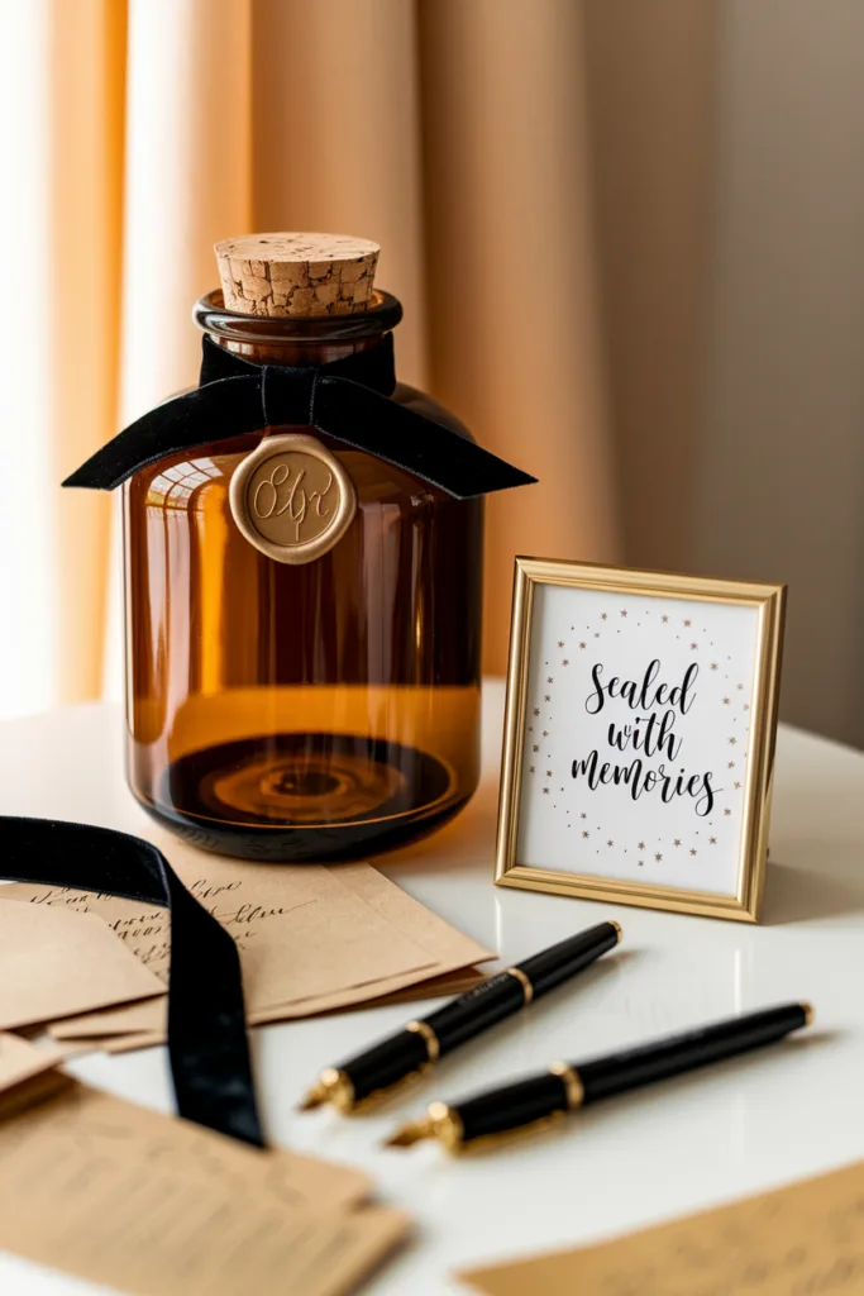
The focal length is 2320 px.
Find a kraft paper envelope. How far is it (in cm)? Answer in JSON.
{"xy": [276, 1015], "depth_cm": 68.3}
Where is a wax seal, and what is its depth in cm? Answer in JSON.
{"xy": [291, 498], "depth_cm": 74.0}
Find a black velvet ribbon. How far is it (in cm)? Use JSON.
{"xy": [305, 403], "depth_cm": 74.3}
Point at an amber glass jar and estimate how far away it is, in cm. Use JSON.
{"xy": [306, 638], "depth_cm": 77.4}
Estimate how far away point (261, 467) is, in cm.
74.0
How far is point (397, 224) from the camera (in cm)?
98.4
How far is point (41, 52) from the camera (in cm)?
95.1
